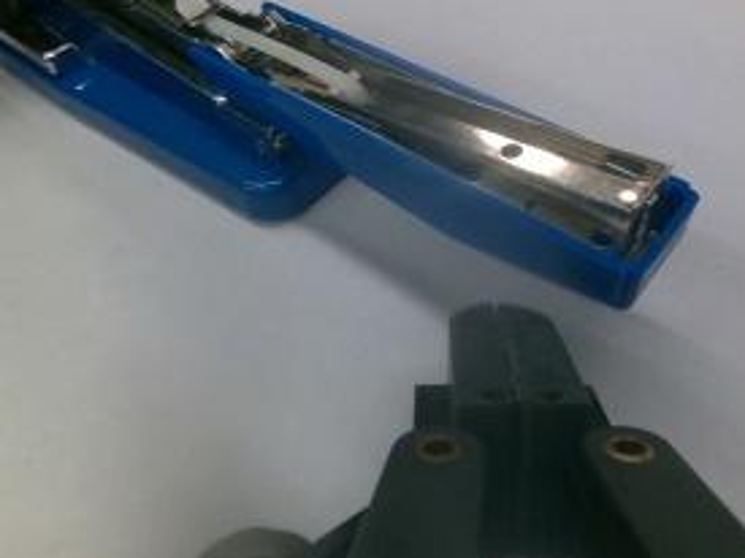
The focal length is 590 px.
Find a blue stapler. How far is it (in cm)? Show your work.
Pixel: (258, 101)
Edges: (259, 217), (334, 31)
Span in the image = √((334 - 259)² + (217 - 31)²) = 201 px
True span ≈ 4.7 cm
Depth = focal length × true span / span in the image = 590 × 4.7 / 201 = 13.8 cm
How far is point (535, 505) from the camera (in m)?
0.073
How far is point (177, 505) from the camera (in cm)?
11.0
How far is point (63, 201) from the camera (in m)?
0.153
